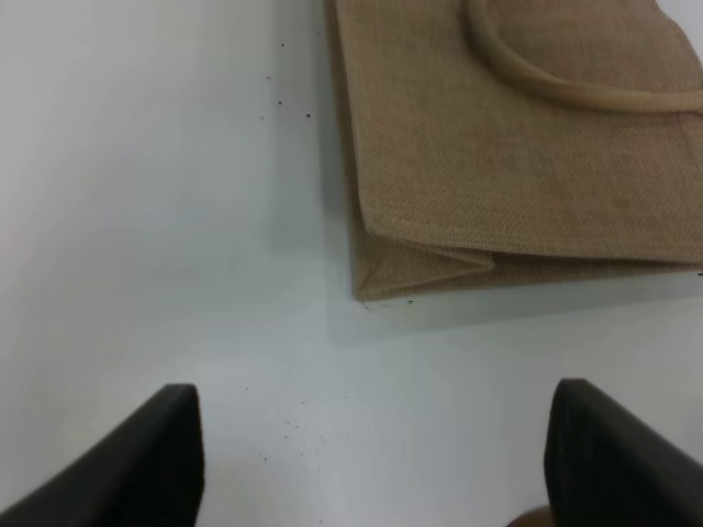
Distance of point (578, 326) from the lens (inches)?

~14.9 in

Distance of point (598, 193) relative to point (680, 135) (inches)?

~2.8 in

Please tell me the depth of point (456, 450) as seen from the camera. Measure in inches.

~13.5 in

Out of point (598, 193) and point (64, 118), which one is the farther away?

Point (64, 118)

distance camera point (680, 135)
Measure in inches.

~15.4 in

